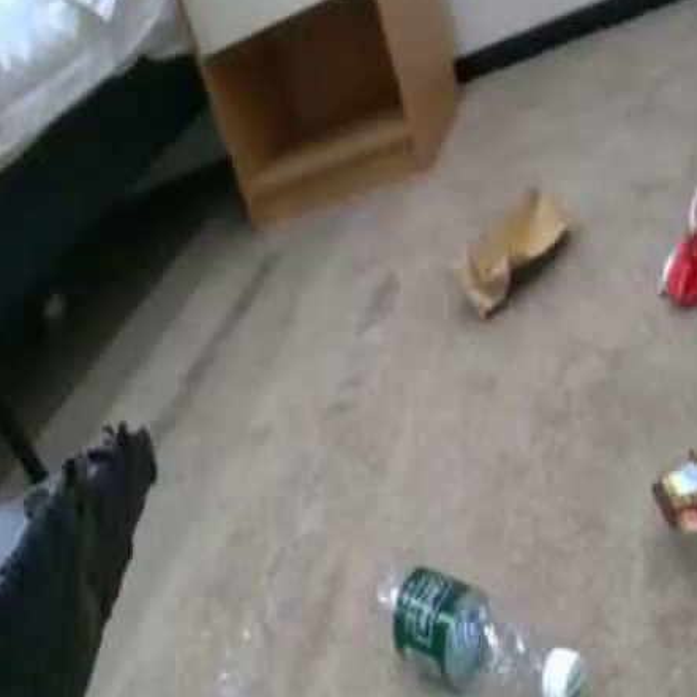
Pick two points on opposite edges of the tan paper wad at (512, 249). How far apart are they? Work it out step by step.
True span ≈ 17.1 cm
Opposite edges: (465, 297), (558, 204)
Span in pixels = √((558 − 465)² + (297 − 204)²) = 132 px
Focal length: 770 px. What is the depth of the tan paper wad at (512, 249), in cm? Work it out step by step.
Depth = focal length × true span ÷ span in pixels = 770 × 17.1 ÷ 132 = 99.8 cm
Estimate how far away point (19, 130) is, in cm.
115.4
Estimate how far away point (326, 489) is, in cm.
87.4
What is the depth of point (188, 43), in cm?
149.1
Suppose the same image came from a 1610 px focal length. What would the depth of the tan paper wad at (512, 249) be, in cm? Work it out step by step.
Depth = focal length × true span ÷ span in pixels = 1610 × 17.1 ÷ 132 = 208.6 cm
